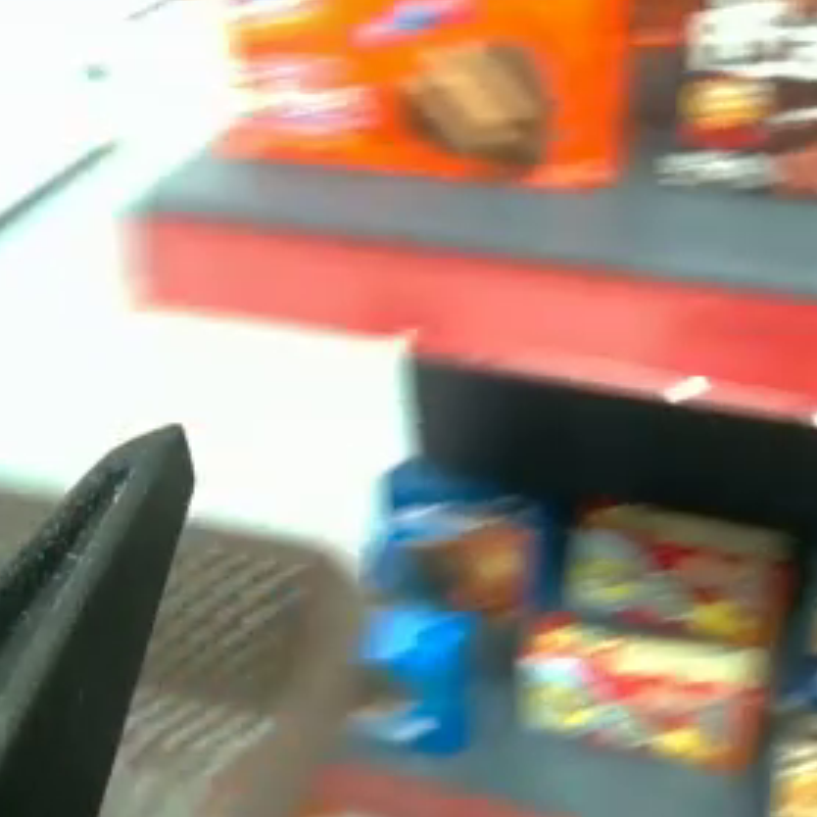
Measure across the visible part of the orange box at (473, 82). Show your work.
Real span ≈ 15.5 cm
Edge pixels: (239, 82), (624, 82)
Apparent span = 624 − 239 = 385 px
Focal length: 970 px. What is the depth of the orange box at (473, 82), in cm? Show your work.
Distance = focal length × real span ÷ apparent span = 970 × 15.5 ÷ 385 = 39.1 cm
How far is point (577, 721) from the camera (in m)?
0.655
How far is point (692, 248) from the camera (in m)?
0.359
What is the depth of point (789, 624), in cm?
63.0
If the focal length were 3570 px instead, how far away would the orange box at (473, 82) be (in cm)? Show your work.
Distance = focal length × real span ÷ apparent span = 3570 × 15.5 ÷ 385 = 143.7 cm
